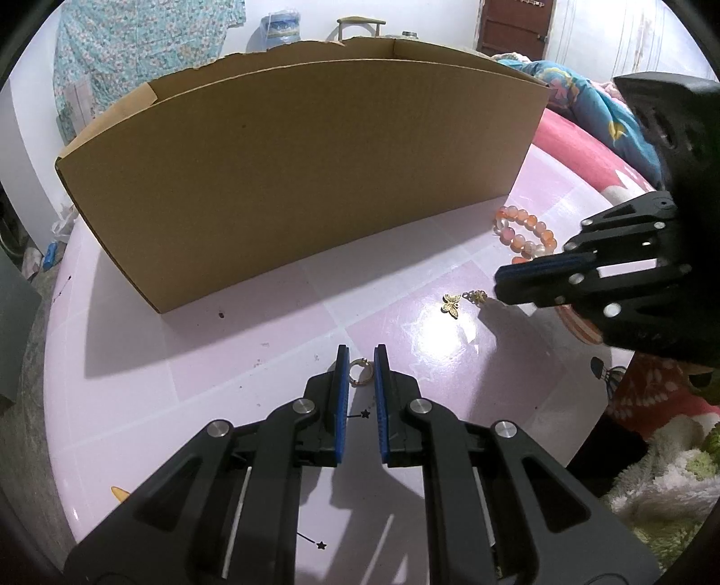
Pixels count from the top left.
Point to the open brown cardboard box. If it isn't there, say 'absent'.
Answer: (293, 189)
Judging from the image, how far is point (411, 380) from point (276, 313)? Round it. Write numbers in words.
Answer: Eight centimetres
